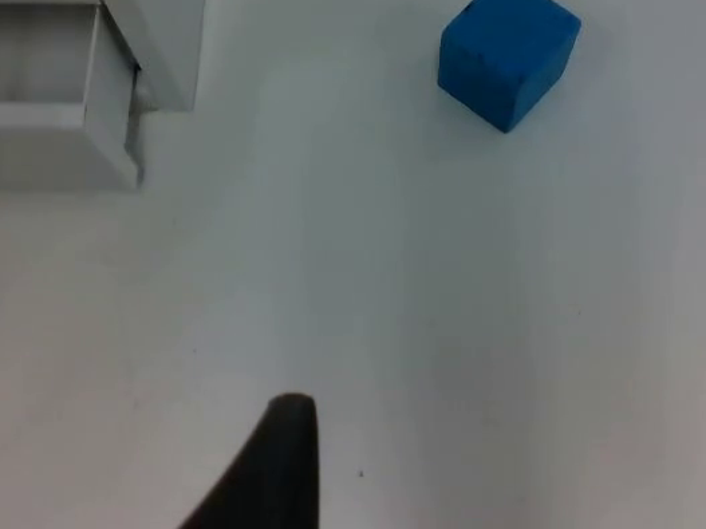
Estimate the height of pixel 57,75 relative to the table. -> 3.8 cm
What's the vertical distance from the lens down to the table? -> 39.5 cm
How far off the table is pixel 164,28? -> 6.3 cm
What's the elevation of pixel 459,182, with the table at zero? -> 0.0 cm
